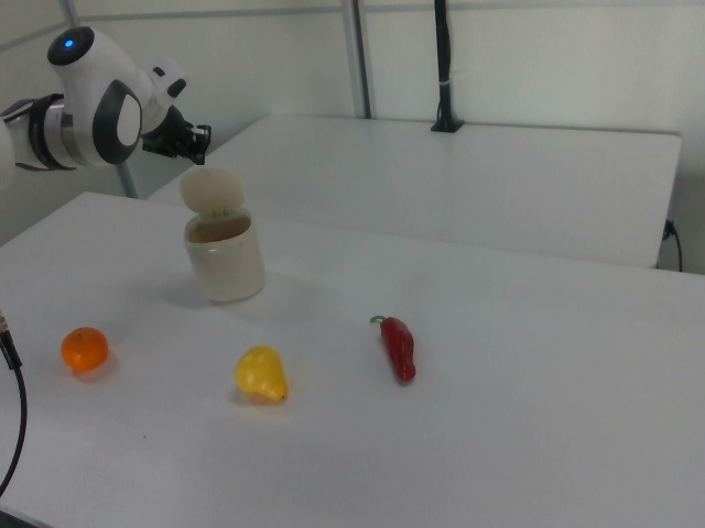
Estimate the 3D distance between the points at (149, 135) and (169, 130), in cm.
3.2
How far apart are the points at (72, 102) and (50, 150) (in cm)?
7.5
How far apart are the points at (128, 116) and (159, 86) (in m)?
0.109
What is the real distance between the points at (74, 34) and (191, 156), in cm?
32.7
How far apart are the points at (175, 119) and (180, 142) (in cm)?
5.2
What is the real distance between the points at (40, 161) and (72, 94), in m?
0.112
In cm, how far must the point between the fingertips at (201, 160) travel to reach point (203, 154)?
2.2
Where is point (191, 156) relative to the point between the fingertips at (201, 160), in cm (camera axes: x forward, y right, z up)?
-3.1, -1.1, 0.1
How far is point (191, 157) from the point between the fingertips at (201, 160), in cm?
3.3
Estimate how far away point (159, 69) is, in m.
1.019
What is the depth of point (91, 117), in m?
0.879
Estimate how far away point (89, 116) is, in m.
0.878
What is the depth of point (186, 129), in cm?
109.5
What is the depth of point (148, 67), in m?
1.022
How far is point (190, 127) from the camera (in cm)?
110.6
